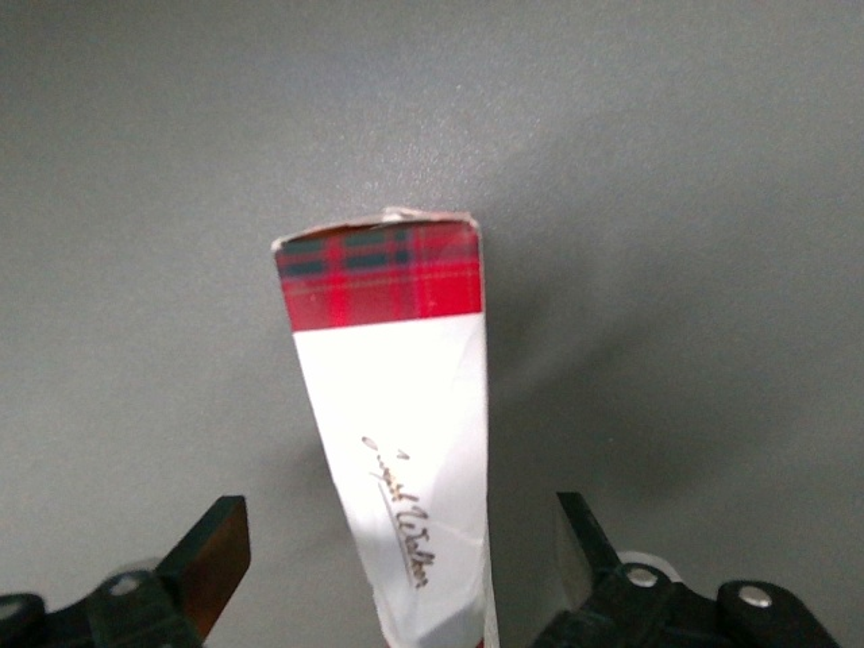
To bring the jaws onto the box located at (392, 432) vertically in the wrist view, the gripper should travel 3.8 cm up.
